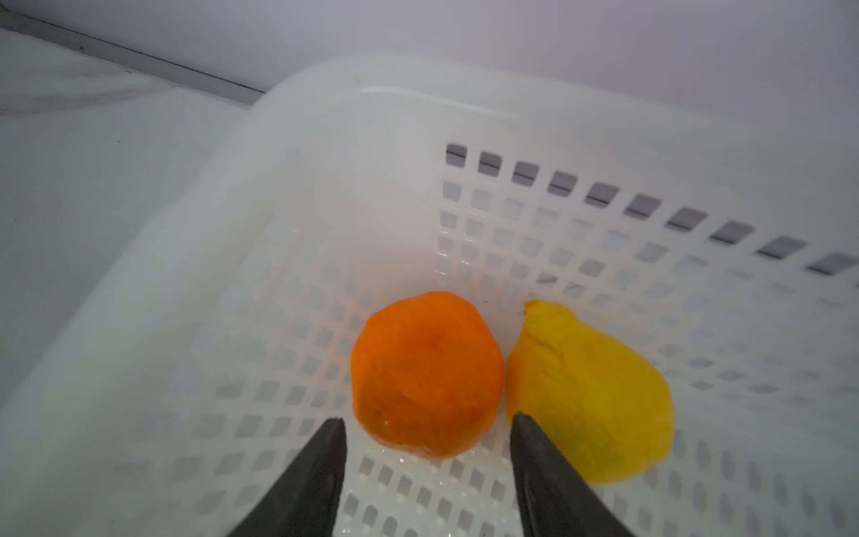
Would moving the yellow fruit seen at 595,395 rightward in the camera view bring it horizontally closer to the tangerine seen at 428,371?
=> no
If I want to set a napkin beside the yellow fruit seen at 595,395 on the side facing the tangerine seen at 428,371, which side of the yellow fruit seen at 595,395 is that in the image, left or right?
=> left
